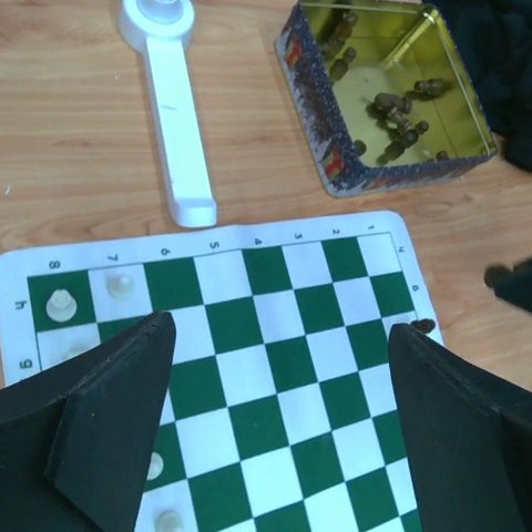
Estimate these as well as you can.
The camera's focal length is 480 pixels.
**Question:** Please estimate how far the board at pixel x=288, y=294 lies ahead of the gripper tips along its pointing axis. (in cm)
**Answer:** It's 14.6 cm.

